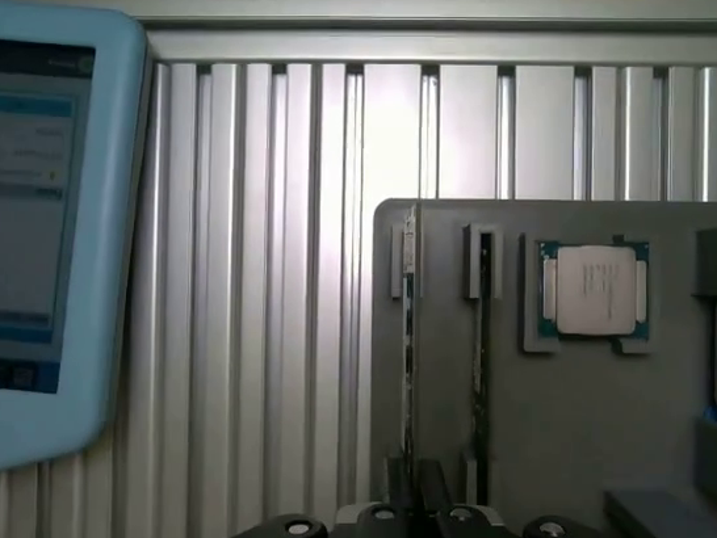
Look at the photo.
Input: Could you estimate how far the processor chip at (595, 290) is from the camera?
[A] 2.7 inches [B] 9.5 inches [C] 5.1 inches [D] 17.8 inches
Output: B
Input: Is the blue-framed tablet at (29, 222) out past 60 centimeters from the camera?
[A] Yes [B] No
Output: B
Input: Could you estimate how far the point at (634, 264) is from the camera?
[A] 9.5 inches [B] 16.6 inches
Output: A
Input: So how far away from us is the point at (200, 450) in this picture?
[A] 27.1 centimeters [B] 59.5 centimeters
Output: A
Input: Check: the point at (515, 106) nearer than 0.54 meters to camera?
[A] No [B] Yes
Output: B
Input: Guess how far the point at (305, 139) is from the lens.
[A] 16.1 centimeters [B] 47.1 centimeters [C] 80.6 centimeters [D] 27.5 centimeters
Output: D
